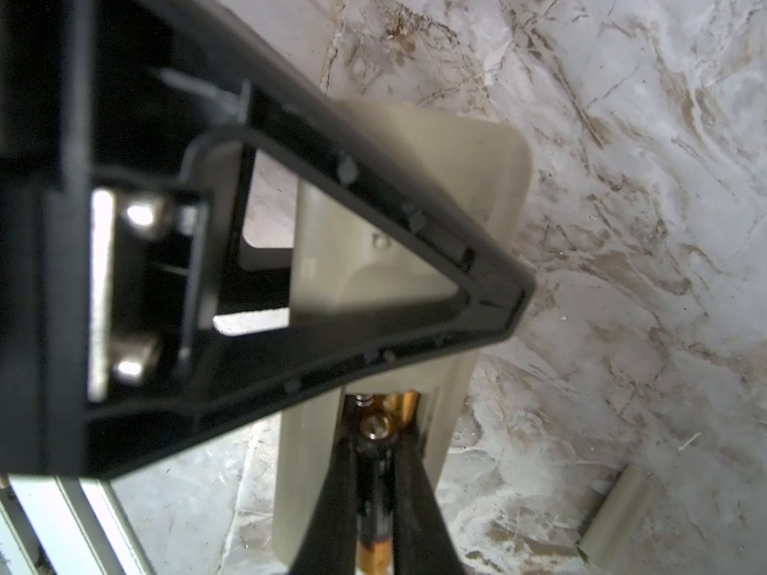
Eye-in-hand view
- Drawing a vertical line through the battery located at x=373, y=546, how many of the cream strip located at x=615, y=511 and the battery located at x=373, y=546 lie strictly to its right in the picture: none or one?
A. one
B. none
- A
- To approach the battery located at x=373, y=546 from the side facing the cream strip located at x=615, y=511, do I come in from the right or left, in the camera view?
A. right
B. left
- A
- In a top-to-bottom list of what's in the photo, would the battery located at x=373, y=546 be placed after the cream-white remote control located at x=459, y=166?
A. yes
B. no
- A
